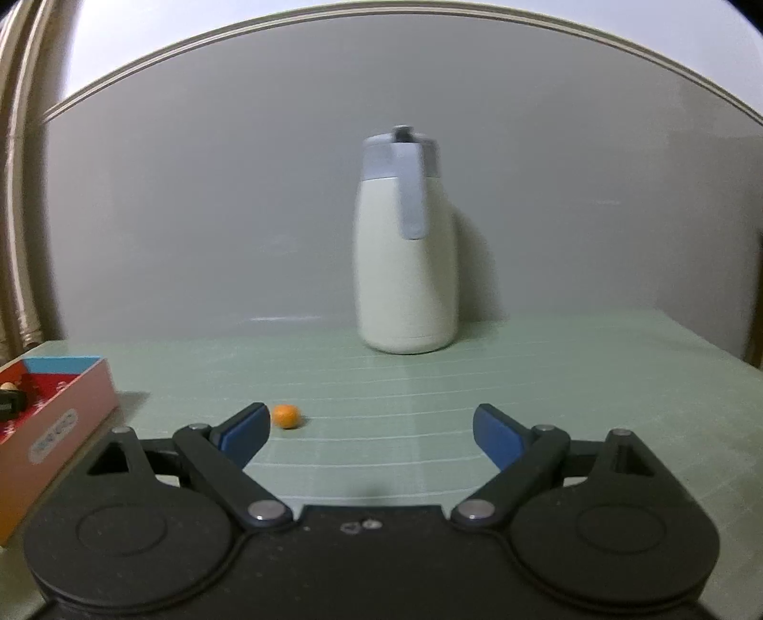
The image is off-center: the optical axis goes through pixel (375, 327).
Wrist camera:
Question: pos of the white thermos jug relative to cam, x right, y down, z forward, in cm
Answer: (4.1, -5.4, 41.4)

